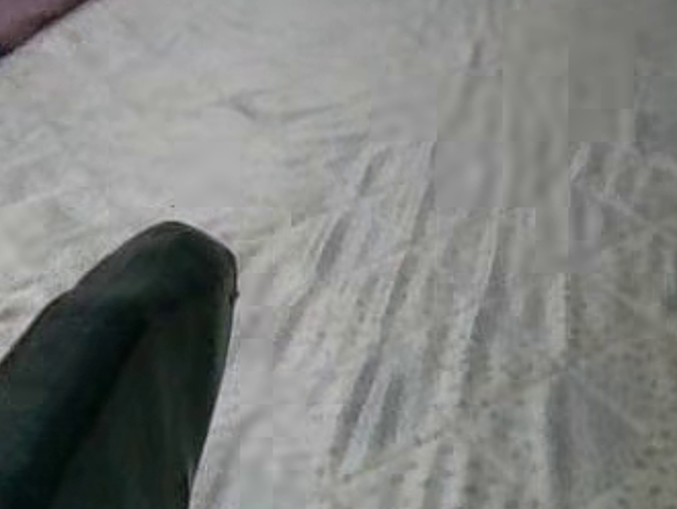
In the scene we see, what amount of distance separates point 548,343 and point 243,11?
811mm

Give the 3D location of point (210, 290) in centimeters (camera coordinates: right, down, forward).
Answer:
(-1.4, 0.4, 9.3)

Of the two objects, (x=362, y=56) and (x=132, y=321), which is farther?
(x=362, y=56)

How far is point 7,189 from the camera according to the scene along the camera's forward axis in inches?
35.24

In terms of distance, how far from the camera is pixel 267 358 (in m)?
0.651

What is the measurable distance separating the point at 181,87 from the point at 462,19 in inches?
15.72

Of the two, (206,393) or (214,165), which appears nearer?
(206,393)

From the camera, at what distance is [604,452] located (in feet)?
1.785

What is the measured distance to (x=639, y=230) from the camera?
0.732 meters

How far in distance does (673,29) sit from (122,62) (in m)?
0.737

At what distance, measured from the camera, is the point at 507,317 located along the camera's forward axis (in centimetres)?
65.8

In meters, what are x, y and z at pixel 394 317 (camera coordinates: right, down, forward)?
(0.047, 0.050, 0.671)

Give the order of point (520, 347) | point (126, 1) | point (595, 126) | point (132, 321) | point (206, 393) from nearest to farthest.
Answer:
point (132, 321) < point (206, 393) < point (520, 347) < point (595, 126) < point (126, 1)

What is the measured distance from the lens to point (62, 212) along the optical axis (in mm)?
850

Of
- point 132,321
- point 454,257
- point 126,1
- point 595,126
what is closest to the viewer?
point 132,321

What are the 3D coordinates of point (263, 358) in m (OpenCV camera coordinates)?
(-0.055, 0.079, 0.651)

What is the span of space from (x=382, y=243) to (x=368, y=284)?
5.7cm

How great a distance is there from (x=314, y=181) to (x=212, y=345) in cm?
75.6

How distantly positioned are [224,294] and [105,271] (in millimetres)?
18

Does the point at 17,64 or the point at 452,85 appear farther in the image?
the point at 17,64

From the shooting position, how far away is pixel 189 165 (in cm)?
89.8

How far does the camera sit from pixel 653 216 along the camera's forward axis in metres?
0.747

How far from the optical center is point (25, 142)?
0.975m
